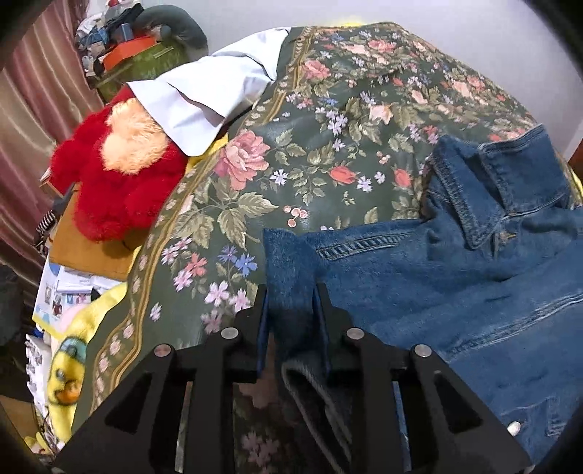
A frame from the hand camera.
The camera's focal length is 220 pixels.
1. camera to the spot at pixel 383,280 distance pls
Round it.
Roughly 14 centimetres.
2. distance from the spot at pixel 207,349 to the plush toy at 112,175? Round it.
Roughly 26 centimetres.
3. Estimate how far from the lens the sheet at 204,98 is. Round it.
Roughly 27 centimetres.
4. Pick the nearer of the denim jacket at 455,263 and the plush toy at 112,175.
The denim jacket.
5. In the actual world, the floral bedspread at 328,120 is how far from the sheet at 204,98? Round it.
Roughly 21 centimetres.
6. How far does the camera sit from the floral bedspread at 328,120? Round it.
Roughly 20 centimetres.
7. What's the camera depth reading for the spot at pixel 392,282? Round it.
Roughly 13 centimetres.
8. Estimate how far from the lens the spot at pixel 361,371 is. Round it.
Roughly 6 centimetres.
